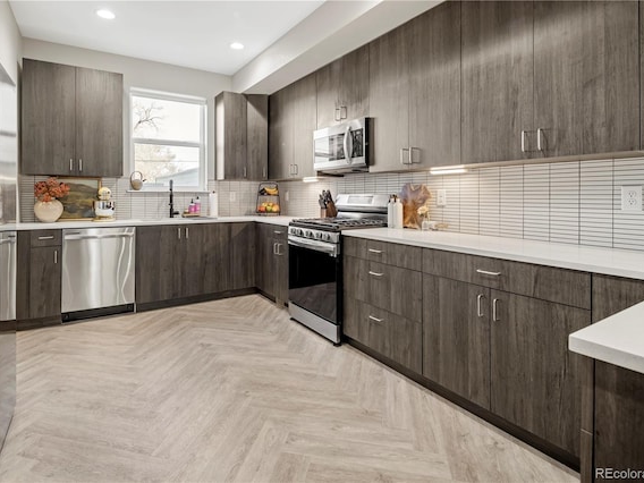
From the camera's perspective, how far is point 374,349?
2.94 metres

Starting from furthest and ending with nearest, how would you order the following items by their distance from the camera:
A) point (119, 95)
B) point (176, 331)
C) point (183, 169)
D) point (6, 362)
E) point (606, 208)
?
point (183, 169), point (119, 95), point (176, 331), point (606, 208), point (6, 362)

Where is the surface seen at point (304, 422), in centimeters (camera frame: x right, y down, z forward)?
(-9, 95, 215)

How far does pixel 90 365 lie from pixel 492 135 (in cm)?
306

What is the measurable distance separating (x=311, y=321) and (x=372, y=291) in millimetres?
871

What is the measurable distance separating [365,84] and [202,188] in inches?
104

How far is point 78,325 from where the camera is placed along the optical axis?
369 cm

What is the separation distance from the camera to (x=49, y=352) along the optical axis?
304 centimetres

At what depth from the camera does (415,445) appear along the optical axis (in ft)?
6.44

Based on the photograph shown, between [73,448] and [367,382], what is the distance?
165 centimetres

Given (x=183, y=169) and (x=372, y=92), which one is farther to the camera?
(x=183, y=169)

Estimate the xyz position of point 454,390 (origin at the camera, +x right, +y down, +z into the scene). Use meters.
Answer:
(0.74, 0.83, 2.31)

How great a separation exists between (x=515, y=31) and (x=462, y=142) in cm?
65

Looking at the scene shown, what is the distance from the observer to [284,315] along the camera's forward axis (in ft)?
13.4

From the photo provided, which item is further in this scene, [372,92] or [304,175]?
[304,175]

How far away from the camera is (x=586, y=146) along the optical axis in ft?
6.61

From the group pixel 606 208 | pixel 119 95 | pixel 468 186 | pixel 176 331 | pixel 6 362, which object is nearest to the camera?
pixel 6 362

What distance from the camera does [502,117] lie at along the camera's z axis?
239 centimetres

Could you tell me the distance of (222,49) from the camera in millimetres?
4356

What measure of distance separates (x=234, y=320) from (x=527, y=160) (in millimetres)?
2843

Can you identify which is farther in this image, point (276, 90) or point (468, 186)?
point (276, 90)

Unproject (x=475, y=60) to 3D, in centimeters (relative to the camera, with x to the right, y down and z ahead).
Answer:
(94, -111, 254)

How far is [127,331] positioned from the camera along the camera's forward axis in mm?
3548
